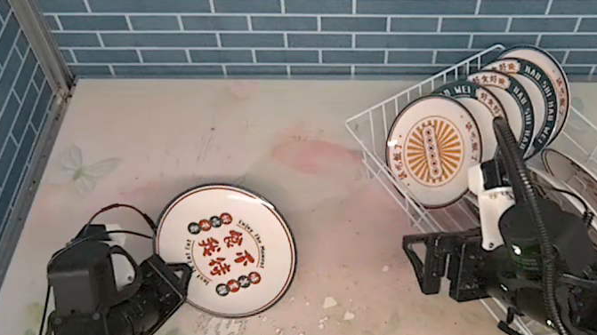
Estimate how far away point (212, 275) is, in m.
0.875
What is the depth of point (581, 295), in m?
0.556
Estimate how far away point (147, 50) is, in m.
1.225
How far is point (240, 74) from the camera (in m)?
1.248
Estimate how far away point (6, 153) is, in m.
1.082
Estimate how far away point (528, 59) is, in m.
1.068
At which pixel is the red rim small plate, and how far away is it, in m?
(560, 80), 1.030 m
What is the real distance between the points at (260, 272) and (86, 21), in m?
0.586
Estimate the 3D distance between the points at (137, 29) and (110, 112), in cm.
15.9
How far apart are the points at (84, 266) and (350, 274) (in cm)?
43.3
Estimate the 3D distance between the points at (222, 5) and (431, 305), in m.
0.615
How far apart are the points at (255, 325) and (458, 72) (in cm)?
52.1
